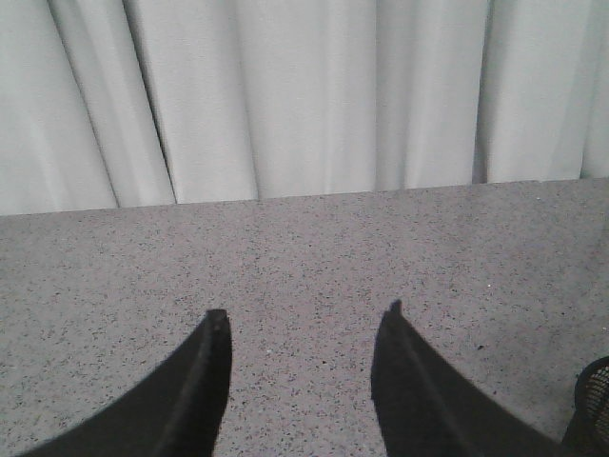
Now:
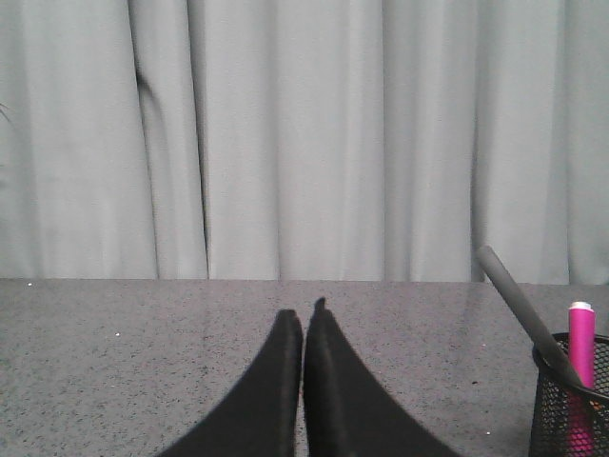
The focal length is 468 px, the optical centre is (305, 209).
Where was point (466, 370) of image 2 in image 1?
[470, 327]
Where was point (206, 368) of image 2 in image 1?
hidden
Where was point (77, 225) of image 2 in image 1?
[6, 154]
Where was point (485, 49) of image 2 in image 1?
out of view
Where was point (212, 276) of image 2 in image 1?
[180, 200]
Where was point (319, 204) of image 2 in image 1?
[297, 108]
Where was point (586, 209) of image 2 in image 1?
out of view
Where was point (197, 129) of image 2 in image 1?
[129, 23]
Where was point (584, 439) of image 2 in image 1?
out of view
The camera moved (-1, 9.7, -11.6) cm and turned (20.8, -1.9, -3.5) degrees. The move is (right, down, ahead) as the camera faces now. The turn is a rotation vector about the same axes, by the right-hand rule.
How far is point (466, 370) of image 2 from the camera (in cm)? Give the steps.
Match in image 1: (470, 327)
Lens distortion: small
Corrected for the turn = (470, 327) rotated by (-20.8, 1.9, 3.5) degrees = (506, 553)
Shift in y = 553 − 370 = 183 px
Pixels from centre = 553 − 209 = 344 px
Depth = (focal length × move down − pixels from centre × move ahead) ÷ shift = (468 × 9.7 − 344 × (-11.6)) ÷ 183 = (4539.6 − (-3990.4)) ÷ 183 = 8530 ÷ 183 = 46.6 cm
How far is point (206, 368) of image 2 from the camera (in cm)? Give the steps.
Match in image 1: hidden, so can't triangulate
Estimated depth ≈ 45.5 cm
